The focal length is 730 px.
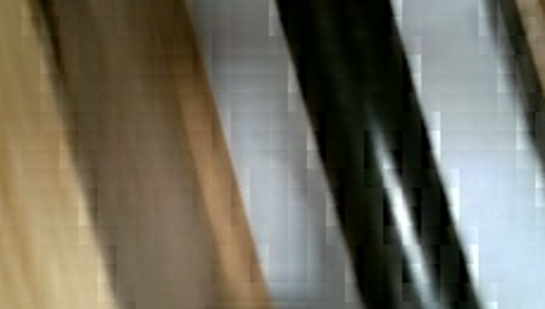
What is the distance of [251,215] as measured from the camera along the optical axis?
22.3 centimetres

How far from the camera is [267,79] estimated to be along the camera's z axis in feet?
0.726

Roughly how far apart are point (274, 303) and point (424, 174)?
0.101 meters

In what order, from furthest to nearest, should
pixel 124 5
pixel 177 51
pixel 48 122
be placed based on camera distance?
pixel 177 51
pixel 124 5
pixel 48 122

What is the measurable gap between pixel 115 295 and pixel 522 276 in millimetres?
153

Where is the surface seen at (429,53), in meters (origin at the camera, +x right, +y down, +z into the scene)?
(0.047, -0.030, 0.217)

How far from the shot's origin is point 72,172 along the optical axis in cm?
9.8

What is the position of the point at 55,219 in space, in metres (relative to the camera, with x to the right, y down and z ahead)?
(-0.029, 0.009, 0.099)

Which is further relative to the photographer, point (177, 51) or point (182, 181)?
point (177, 51)

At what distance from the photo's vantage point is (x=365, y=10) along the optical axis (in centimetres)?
13.4

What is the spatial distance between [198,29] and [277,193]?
0.055 m

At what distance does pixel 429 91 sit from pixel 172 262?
0.343 feet

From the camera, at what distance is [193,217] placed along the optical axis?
17.4 centimetres

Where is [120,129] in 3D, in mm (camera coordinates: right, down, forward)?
(-28, -5, 134)

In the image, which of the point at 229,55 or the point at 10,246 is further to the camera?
the point at 229,55

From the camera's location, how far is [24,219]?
99mm

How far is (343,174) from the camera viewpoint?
5.37 inches

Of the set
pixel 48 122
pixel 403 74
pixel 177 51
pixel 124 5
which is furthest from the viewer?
pixel 177 51

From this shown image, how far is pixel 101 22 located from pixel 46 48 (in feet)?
0.131

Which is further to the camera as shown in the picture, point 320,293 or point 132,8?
point 320,293

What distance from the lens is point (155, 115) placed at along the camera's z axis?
16.3cm

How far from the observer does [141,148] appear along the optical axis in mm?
145

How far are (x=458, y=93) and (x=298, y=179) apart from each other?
0.054m
